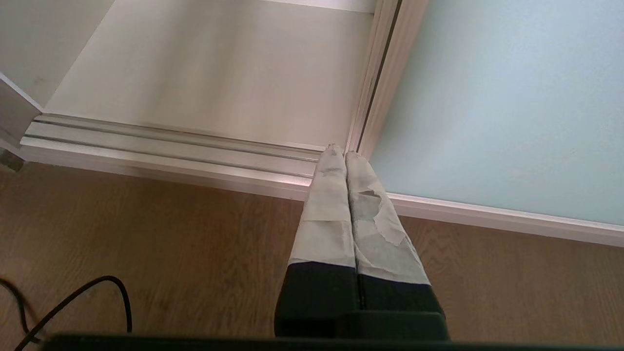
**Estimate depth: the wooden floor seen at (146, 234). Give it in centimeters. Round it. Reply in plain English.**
Seen from the camera, the wooden floor seen at (146, 234) lies at a depth of 66 cm.

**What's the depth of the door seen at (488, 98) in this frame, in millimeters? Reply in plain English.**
Measured from the camera, the door seen at (488, 98) is 381 mm away.

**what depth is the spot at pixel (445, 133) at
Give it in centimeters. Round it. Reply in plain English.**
Seen from the camera, the spot at pixel (445, 133) lies at a depth of 45 cm.

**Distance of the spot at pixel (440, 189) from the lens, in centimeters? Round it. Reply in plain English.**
The spot at pixel (440, 189) has a depth from the camera of 60 cm.

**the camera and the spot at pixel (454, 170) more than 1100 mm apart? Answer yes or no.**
No

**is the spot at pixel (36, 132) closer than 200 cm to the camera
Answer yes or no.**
Yes

